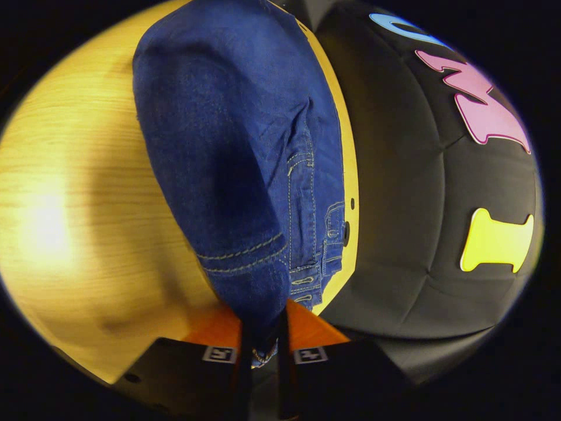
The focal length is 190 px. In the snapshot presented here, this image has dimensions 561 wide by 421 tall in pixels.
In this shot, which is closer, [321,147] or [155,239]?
[155,239]

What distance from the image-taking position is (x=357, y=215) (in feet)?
1.46

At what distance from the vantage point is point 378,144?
0.38 meters

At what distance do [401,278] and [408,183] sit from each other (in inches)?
10.33

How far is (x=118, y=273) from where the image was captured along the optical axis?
2.49 inches

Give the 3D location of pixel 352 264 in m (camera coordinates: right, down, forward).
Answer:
(0.192, 0.158, 0.445)

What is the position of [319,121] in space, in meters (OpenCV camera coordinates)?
(0.054, -0.130, 0.215)

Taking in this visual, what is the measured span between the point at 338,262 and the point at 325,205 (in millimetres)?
128

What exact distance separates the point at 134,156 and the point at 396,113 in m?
0.49

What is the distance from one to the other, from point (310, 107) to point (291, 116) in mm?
50

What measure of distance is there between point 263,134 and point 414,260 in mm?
444

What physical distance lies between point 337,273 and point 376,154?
1.049ft

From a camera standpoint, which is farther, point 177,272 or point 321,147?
point 321,147

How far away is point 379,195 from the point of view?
1.327 feet

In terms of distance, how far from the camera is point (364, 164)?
41.8 centimetres

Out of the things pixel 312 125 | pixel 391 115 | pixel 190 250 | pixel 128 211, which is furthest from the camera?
pixel 391 115

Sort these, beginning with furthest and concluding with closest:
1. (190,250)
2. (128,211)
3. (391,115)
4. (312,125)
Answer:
(391,115) > (312,125) > (190,250) > (128,211)

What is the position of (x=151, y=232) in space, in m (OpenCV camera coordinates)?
(-0.068, 0.013, 0.081)

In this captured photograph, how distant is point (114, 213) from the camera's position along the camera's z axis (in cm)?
6.4

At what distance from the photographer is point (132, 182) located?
0.236 ft

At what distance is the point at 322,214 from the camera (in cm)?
22.6

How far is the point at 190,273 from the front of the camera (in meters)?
0.10

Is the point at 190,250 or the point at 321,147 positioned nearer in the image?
the point at 190,250
